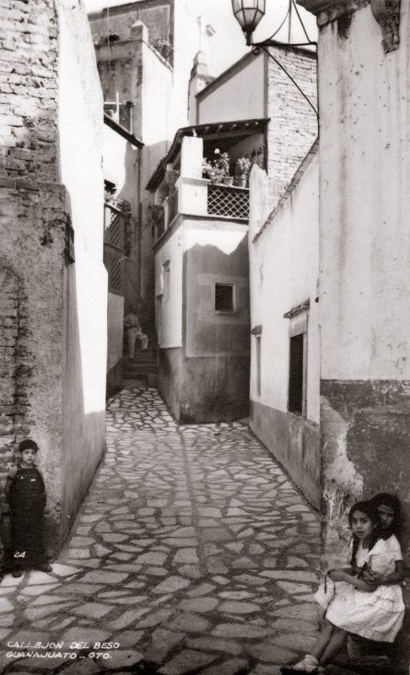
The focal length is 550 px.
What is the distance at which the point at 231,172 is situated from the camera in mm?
17188

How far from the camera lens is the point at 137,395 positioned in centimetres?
1645

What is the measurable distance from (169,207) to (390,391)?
13.8 m

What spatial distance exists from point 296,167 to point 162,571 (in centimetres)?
1364

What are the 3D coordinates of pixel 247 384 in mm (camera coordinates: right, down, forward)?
(1146, 1260, 14812)

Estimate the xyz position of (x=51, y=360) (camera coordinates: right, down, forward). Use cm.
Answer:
(-151, 23, 538)

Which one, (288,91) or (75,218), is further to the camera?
(288,91)

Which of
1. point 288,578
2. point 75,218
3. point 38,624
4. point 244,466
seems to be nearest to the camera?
point 38,624

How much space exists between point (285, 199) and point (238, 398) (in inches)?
257

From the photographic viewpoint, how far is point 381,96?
384 centimetres

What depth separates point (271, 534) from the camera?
20.8 feet

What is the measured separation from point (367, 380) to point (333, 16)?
2.73m

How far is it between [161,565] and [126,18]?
28345 mm

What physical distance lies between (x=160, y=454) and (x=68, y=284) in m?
5.71

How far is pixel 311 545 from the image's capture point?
19.5 ft

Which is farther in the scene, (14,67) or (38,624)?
(14,67)

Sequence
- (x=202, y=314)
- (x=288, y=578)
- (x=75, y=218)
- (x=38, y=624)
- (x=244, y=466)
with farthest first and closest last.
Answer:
(x=202, y=314) > (x=244, y=466) > (x=75, y=218) > (x=288, y=578) > (x=38, y=624)

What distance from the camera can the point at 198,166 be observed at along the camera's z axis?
14.7 m

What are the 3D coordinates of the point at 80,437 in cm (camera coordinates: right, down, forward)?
(-162, 130, 715)

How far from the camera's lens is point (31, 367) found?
5.35 m

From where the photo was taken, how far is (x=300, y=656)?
3.68 metres

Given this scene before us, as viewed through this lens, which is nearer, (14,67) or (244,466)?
(14,67)

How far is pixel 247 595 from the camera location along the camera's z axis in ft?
15.4
